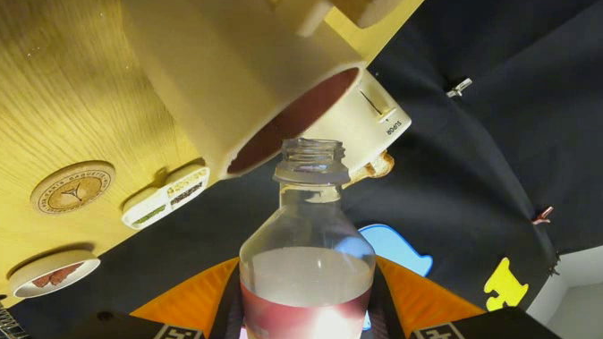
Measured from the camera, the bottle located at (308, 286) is 104 mm away.
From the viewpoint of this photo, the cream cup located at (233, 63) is 86 mm away.
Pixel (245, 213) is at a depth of 703 mm.
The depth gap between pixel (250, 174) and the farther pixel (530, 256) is 222 mm.
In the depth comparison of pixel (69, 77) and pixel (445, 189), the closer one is pixel (69, 77).
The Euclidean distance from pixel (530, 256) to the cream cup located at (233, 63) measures 1441 mm.
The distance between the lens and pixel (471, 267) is 853 mm.
